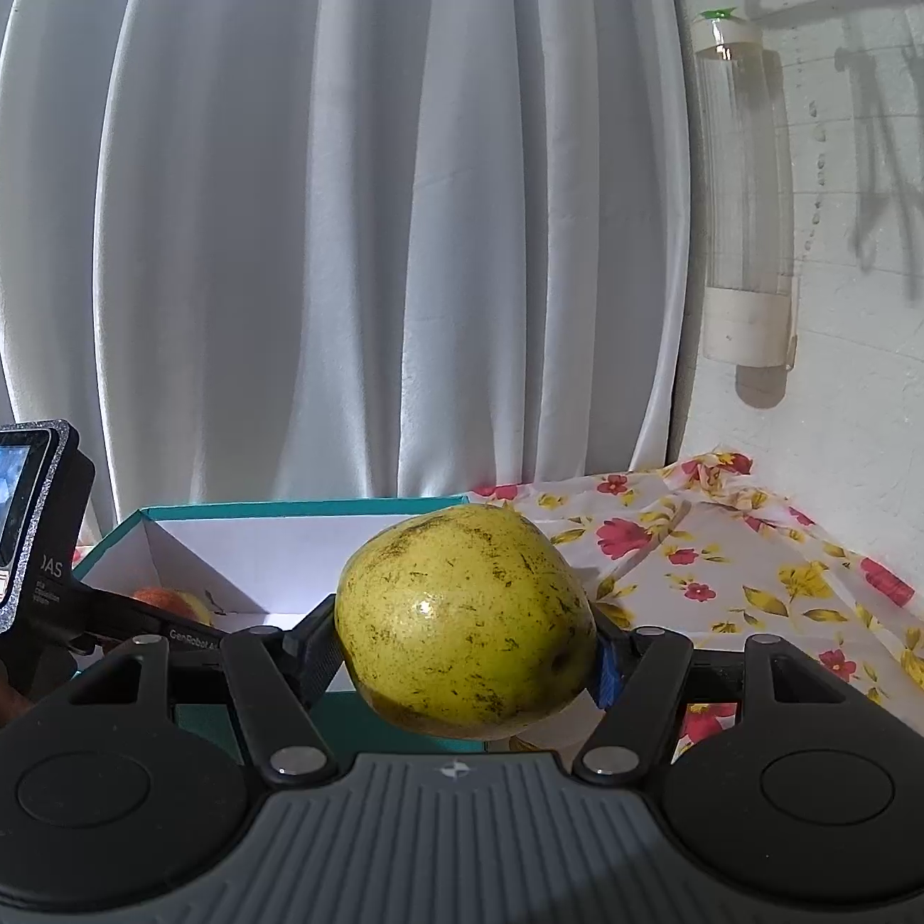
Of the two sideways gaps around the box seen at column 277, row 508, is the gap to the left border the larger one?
no
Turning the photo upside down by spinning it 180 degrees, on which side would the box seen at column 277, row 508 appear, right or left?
right
